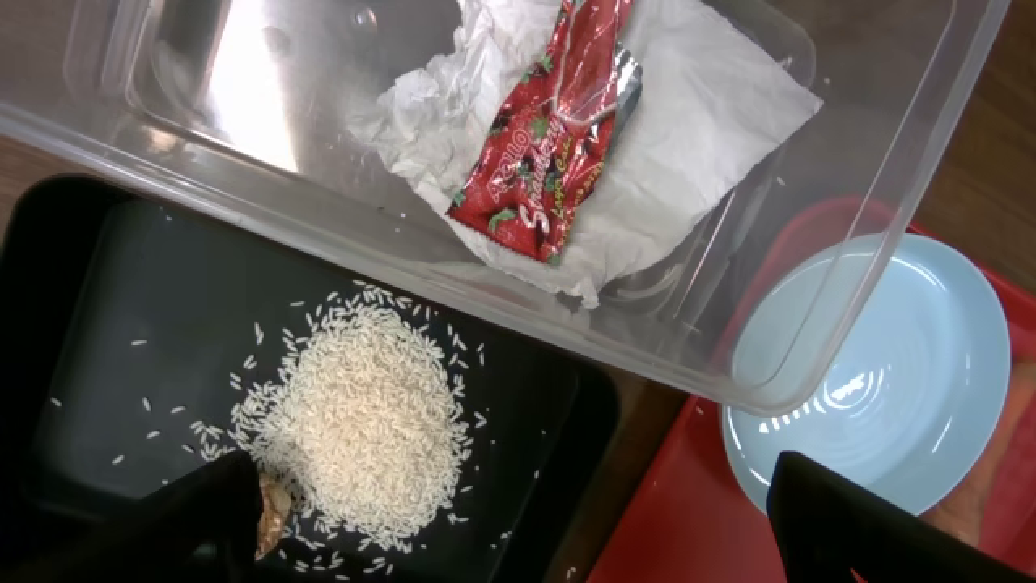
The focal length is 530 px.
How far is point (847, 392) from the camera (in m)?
0.319
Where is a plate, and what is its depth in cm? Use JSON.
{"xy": [874, 373], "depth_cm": 32.0}
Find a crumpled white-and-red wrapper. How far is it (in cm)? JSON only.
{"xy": [551, 136], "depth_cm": 23.6}
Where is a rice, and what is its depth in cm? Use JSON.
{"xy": [365, 428], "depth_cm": 27.7}
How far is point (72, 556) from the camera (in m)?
0.059
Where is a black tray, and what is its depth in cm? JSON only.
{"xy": [97, 326], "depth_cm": 25.1}
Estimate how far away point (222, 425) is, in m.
0.267
